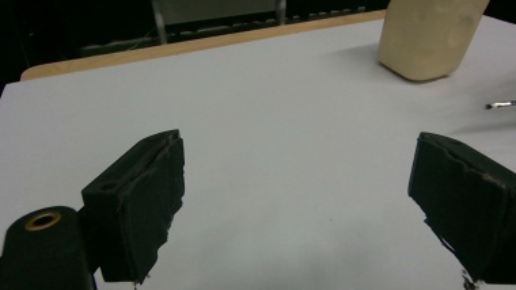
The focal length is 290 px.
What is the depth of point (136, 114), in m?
0.303
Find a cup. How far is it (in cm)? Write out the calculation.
Position in the image: (439, 3)
Edge pixels: (387, 12), (473, 35)
Size in pixels = √((473 − 387)² + (35 − 12)²) = 89 px
True size ≈ 10.1 cm
Distance = focal length × true size ÷ size in pixels = 290 × 10.1 ÷ 89 = 32.9 cm
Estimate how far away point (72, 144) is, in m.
0.264
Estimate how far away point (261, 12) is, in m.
1.940
